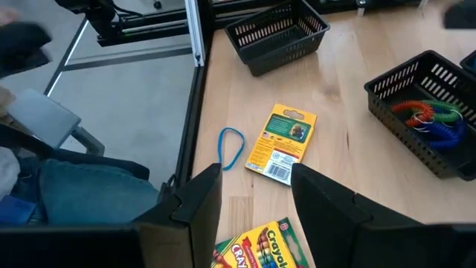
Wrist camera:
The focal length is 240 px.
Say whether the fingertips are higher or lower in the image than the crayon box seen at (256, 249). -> higher
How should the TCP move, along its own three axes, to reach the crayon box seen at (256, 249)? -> right 0.6 in, then down 7.2 in, then forward 5.2 in
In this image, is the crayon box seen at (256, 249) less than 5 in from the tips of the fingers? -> nope
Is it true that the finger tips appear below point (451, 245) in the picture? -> nope
